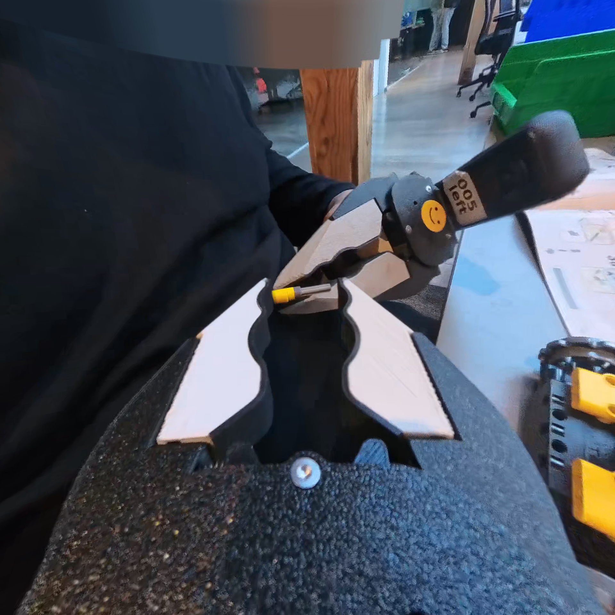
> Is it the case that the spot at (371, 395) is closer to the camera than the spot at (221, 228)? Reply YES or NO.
YES
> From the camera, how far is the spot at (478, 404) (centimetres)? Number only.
7.0
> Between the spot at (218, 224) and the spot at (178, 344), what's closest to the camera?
spot at (178, 344)
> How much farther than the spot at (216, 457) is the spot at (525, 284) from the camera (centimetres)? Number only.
15.9
